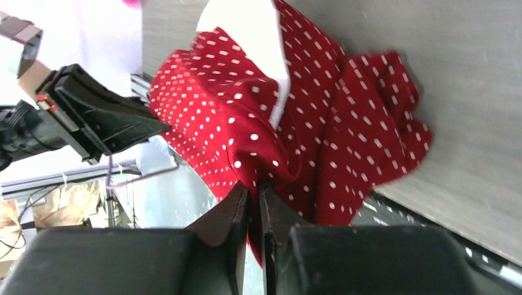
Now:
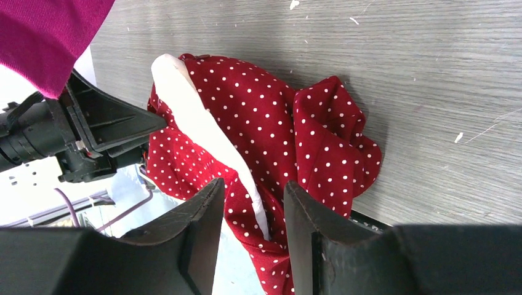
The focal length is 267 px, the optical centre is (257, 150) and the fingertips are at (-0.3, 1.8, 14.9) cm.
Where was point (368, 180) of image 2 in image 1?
[413, 164]
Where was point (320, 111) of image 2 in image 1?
[373, 79]
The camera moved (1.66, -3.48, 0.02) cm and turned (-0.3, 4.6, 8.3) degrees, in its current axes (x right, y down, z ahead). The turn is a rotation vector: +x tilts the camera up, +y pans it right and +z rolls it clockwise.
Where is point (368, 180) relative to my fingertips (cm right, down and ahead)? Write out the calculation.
In image 1: (413, 164)
Lens distortion: small
With the camera's turn undone = (413, 164) rotated by (0.3, -4.6, -8.3) degrees = (386, 142)
Shift in y = 142 - 180 = -38 px
Pixels from centre = 142 - 150 = -8 px
Depth = (focal length * move down - pixels from centre * move ahead) / shift = (267 * (-3.48) - (-8) * 0.02) / (-38) = (-929.16 - (-0.16)) / (-38) = -929 / (-38) = 24.4 cm
Right of the camera = (x - centre x) * depth / focal length = (368 - 257) * 24.4 / 267 = 10.1 cm
Down from the camera = (y - centre y) * depth / focal length = (180 - 150) * 24.4 / 267 = 2.7 cm
Offset = (right, down, depth) - fingertips = (10.1, 2.7, 24.4) - (-0.3, 1.8, 14.9) = (10.4, 0.9, 9.5) cm
Between the fingers? no
